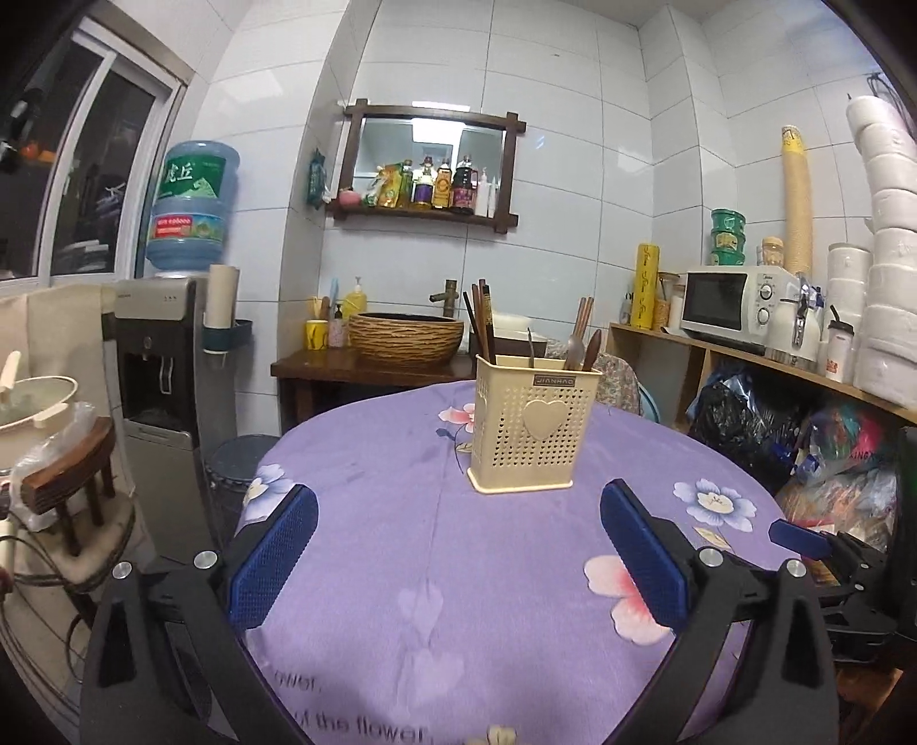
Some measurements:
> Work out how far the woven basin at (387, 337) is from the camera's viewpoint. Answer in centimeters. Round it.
100
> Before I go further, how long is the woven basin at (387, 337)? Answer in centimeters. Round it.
35
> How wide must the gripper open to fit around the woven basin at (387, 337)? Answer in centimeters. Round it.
15
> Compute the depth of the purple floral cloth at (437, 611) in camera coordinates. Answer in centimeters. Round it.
22
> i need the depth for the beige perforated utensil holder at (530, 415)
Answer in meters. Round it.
0.38
